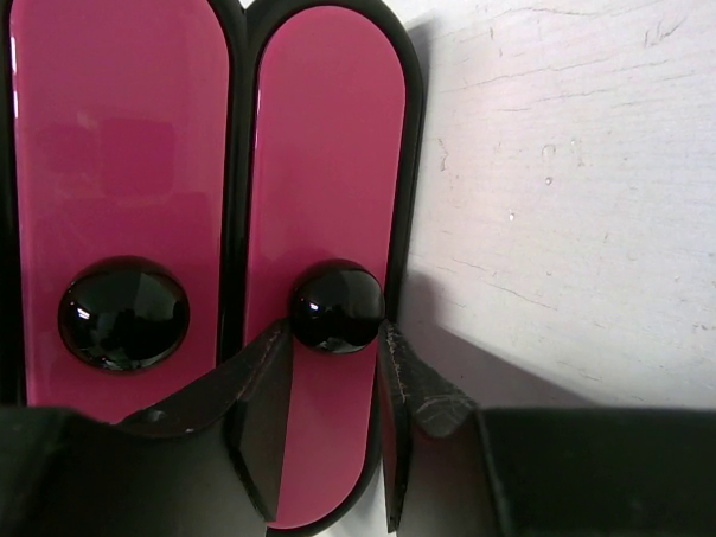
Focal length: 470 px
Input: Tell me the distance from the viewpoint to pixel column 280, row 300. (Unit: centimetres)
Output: 14.5
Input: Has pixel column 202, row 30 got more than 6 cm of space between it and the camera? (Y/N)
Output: Y
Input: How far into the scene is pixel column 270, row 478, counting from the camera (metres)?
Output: 0.109
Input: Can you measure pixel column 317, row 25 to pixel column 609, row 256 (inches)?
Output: 4.0
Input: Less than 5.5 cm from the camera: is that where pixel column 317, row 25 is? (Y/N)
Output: N
